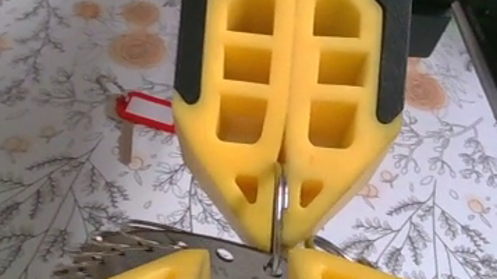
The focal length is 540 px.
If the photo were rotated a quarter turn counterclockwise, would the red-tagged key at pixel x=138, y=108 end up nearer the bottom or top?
Bottom.

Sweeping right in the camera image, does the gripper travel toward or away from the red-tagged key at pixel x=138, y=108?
Away from.

